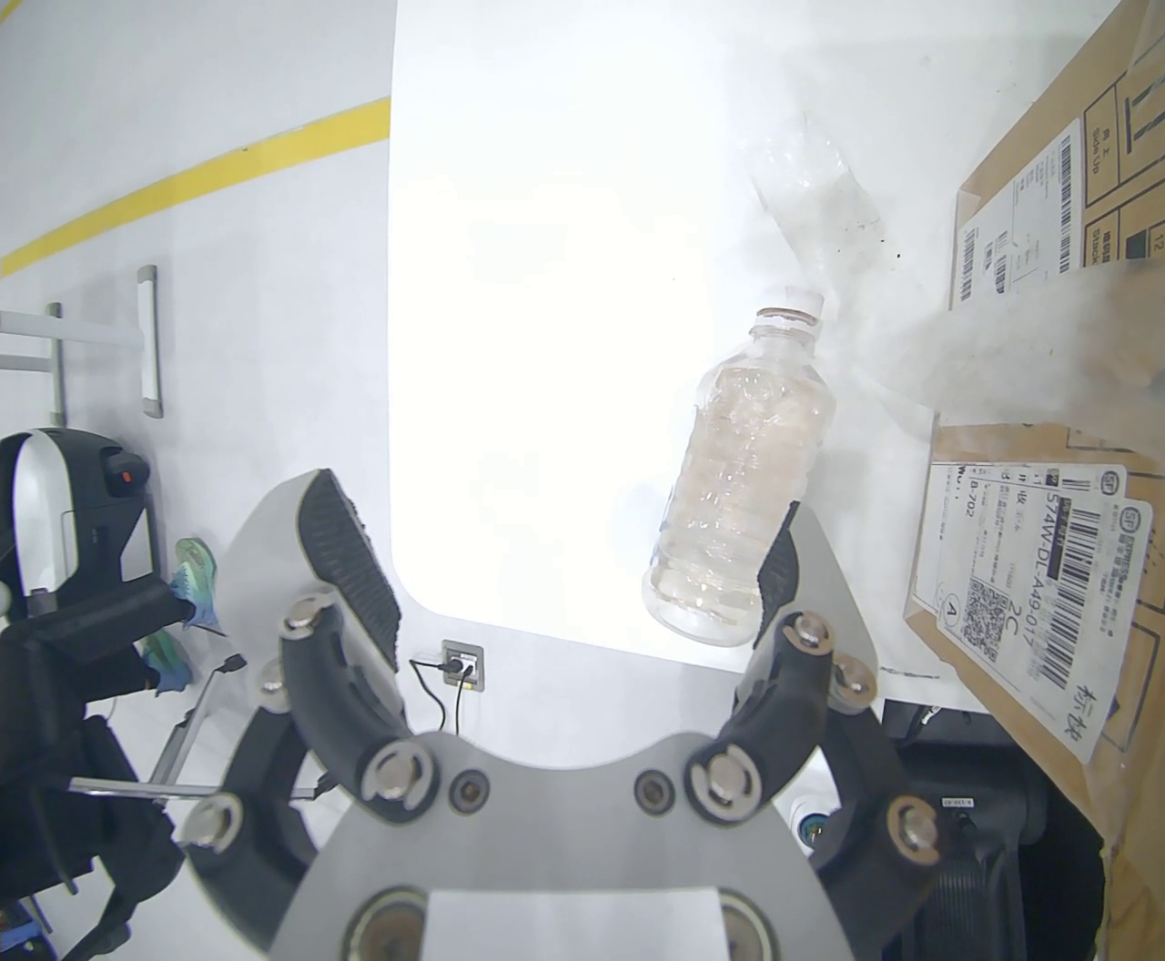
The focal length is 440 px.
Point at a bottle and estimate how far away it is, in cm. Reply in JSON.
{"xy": [762, 405], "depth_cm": 19.9}
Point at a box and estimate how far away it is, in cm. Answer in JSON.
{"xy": [1038, 585], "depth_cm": 13.3}
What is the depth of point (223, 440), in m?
1.238
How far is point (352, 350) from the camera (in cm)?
106.1
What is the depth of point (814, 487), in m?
0.248
